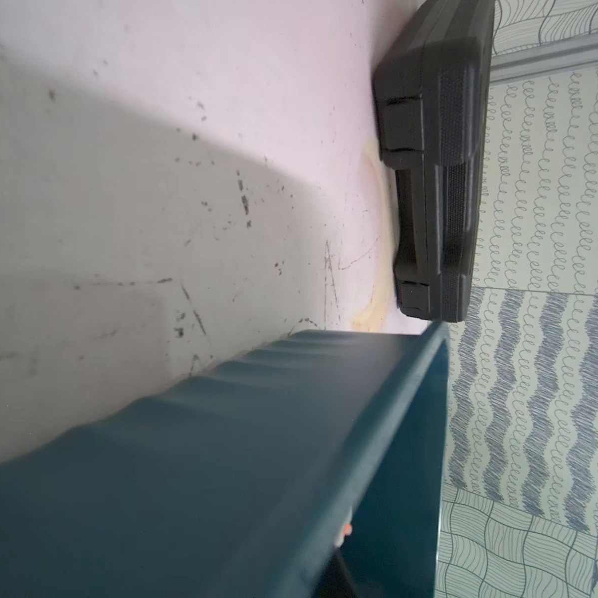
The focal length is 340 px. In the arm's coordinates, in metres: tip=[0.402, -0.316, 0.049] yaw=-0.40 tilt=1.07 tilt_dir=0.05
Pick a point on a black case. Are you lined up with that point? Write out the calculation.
Black case: pixel (443, 155)
Where the gripper would land if it went straight down: (198, 451)
Offset right in the picture ≈ 0.184 m
Offset up in the picture ≈ 0.125 m
Picture right, in the arm's axes = (cos(yaw), sin(yaw)) = (cos(-0.40), sin(-0.40)) = (0.921, -0.389)
Picture up, in the arm's axes = (-sin(yaw), cos(yaw)) = (0.389, 0.921)
Move = offset right × picture right + offset up × picture up = 0.184 × (0.921, -0.389) + 0.125 × (0.389, 0.921) = (0.218, 0.044) m
Goal = tip + move = (0.402, -0.316) + (0.218, 0.044) = (0.620, -0.272) m
Length of the move = √(0.218² + 0.044²) = 0.222 m
Lined up (within 0.02 m)? 0.222 ≥ 0.02, so no
